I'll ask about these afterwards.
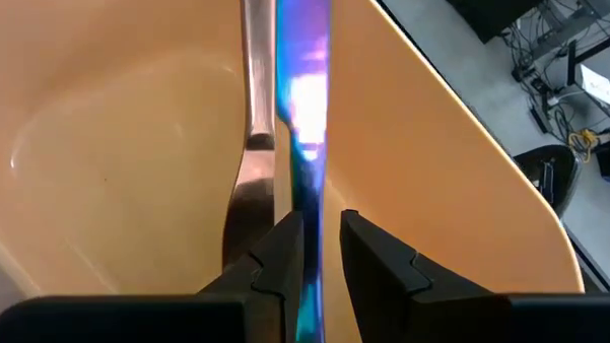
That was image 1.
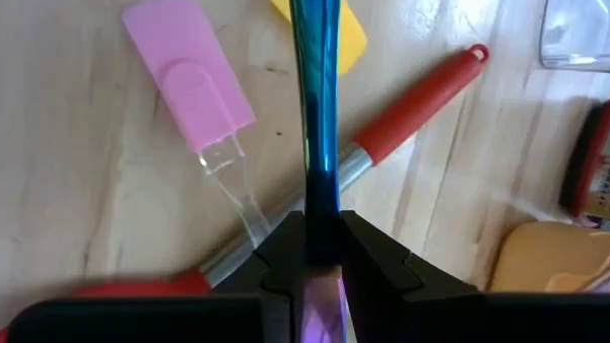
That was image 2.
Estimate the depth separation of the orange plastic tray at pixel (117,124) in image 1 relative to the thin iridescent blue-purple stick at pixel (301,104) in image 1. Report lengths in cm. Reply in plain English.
Roughly 3.2 centimeters farther from the camera.
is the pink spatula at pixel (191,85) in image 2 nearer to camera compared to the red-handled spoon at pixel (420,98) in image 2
Yes
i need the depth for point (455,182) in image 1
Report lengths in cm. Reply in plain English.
Estimated at 14.1 centimeters.
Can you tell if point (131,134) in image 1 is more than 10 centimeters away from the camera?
Yes
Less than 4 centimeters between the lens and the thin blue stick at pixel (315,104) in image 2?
No
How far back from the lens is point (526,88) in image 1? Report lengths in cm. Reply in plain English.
About 218.4 centimeters from the camera.
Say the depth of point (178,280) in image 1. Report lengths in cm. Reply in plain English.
About 13.1 centimeters from the camera.
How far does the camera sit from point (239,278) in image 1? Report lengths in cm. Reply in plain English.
Estimated at 6.4 centimeters.
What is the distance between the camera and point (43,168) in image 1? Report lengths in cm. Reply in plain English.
Roughly 12.0 centimeters.
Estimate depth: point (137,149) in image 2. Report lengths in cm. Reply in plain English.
Approximately 12.6 centimeters.
